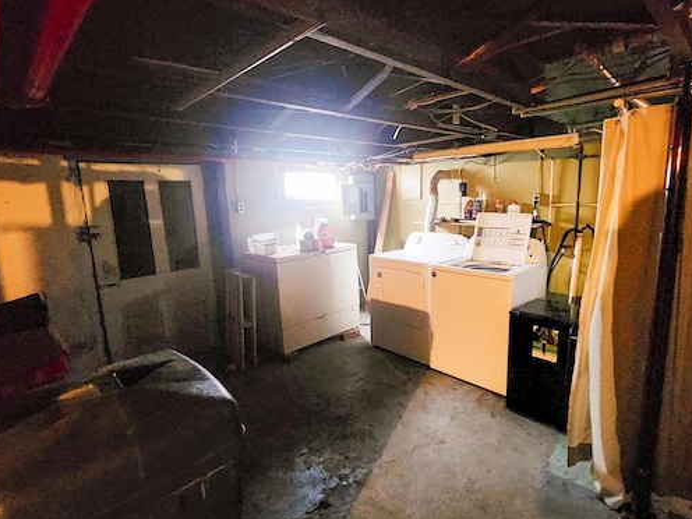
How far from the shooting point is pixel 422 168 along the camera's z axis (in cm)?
425

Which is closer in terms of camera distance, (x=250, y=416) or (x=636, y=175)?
(x=636, y=175)

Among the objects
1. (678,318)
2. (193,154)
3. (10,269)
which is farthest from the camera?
(193,154)

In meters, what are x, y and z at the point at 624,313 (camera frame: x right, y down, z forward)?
(1.37, 0.26, 1.65)

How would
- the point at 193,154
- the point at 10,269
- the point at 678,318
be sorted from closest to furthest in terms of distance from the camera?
1. the point at 678,318
2. the point at 10,269
3. the point at 193,154

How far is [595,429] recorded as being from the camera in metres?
1.74

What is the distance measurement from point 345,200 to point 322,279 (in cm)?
127

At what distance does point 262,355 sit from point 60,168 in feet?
7.52

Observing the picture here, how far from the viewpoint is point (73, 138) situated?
2.65 metres

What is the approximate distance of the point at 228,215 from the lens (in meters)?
3.71

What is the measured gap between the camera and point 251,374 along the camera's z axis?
11.1 ft

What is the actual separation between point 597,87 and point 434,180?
75.5 inches

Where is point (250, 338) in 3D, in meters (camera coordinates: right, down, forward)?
(-0.90, 0.76, 3.52)

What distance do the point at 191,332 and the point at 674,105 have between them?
396cm

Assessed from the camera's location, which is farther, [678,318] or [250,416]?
[250,416]

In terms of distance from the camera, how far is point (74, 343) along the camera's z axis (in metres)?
3.01

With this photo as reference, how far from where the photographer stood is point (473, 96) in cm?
237

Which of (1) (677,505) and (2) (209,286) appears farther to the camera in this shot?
(2) (209,286)

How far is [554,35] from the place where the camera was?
1384 mm

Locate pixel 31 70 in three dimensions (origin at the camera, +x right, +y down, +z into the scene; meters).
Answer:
(-1.07, -0.65, 1.30)

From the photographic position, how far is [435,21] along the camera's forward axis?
4.26ft

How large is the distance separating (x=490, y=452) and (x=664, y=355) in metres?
1.16

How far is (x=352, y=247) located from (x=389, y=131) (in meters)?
1.31
